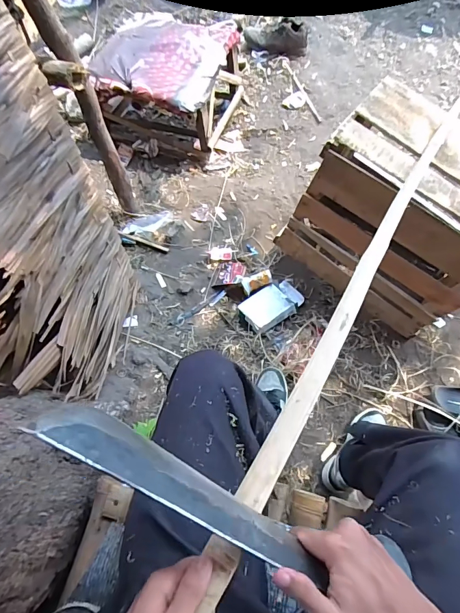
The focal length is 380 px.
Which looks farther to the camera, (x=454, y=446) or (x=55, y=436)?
(x=454, y=446)

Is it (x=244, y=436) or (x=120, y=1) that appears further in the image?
(x=120, y=1)

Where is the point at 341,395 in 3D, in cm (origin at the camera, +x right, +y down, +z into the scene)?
(30.8, 24.6, 105.7)

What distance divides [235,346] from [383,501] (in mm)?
643

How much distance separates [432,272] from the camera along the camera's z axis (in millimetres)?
942

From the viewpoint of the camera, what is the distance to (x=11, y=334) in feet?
2.462

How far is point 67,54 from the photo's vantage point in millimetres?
832

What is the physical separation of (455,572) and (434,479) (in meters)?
0.096

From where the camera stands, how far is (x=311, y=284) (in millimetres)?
1202

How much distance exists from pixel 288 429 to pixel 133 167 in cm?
125.7

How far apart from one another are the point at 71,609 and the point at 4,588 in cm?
17.8

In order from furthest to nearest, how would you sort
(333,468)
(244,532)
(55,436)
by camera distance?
(333,468), (244,532), (55,436)

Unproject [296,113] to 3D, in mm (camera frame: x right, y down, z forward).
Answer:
(265, -773, 1531)

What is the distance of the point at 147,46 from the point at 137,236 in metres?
0.644

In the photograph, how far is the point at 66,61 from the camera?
0.817m

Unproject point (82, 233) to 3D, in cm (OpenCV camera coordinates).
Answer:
(-34.4, -17.0, 88.9)

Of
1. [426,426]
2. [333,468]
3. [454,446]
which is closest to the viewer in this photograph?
[454,446]

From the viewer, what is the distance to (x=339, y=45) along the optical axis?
5.485 ft

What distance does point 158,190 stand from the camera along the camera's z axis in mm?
1329

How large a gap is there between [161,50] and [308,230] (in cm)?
80.7

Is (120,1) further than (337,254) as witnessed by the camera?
Yes

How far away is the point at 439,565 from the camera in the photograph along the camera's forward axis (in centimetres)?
41.8

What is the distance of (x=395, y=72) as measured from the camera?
1.648 metres
